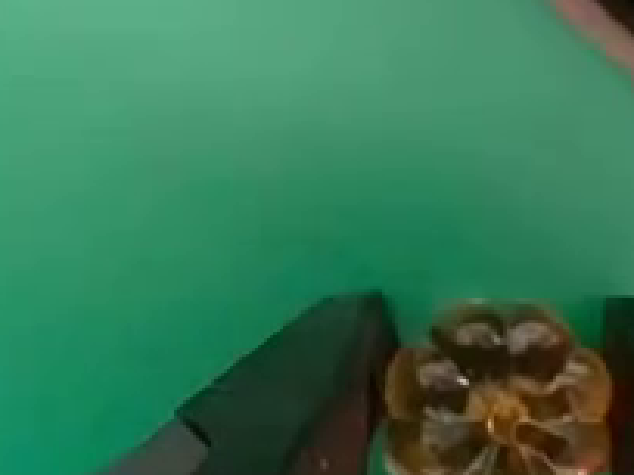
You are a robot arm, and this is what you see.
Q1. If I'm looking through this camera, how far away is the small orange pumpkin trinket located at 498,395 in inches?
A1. 3.9 inches

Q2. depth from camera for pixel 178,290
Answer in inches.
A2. 4.3 inches

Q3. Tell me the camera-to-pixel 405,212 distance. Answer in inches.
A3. 4.2 inches

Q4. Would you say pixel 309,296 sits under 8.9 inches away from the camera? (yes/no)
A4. Yes

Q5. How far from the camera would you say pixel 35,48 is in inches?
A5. 4.2 inches

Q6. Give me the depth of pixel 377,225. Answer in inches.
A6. 4.2 inches

